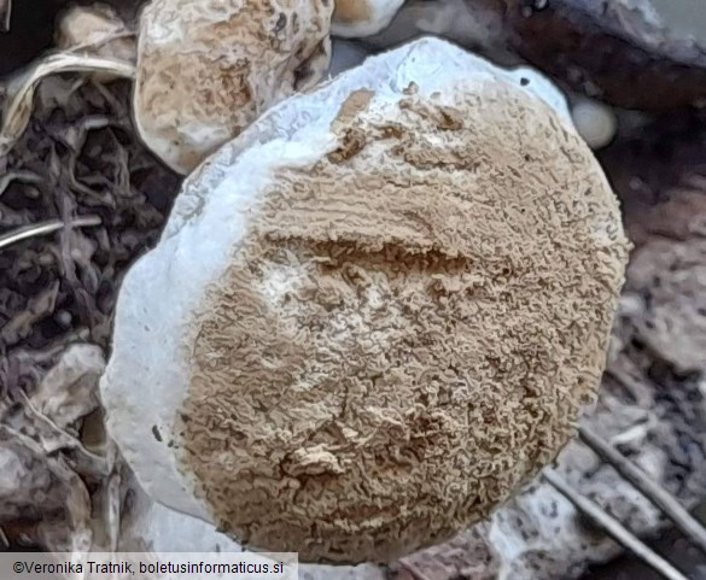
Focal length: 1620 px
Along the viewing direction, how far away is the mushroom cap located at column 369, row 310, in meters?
0.058 m

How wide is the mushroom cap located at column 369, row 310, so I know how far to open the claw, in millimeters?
20 mm

